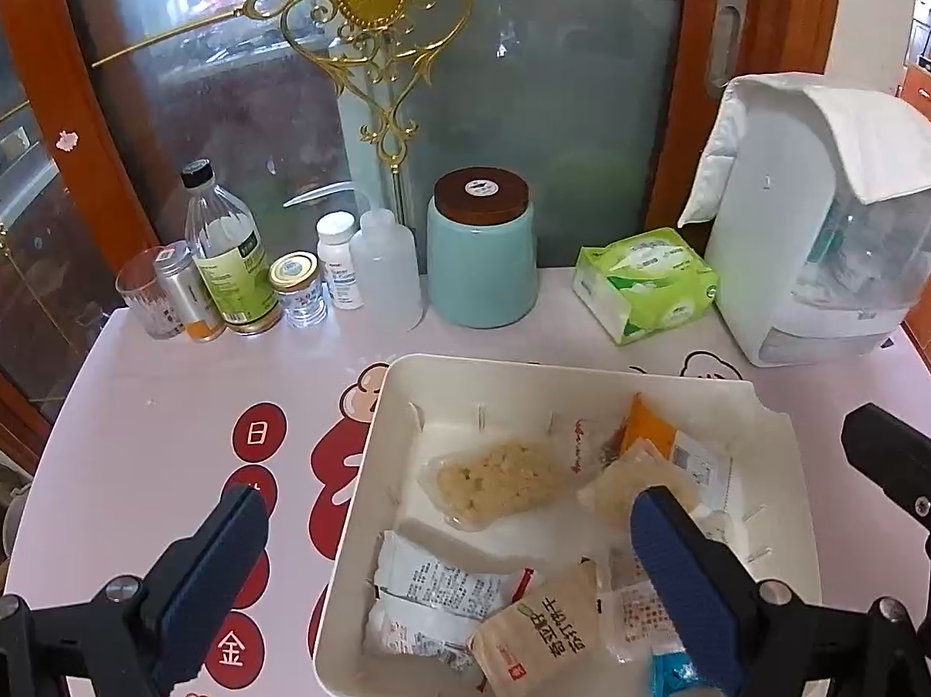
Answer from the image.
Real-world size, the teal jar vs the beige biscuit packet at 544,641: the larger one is the teal jar.
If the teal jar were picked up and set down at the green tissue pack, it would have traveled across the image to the right.
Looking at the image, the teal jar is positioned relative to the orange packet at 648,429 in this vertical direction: up.
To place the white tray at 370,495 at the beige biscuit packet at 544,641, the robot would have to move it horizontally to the right in the image.
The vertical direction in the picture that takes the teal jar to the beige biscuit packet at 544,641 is down.
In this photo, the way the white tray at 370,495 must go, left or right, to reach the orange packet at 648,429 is right.
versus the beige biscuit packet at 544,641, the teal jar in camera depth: farther
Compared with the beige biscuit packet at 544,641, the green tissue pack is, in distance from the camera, farther.
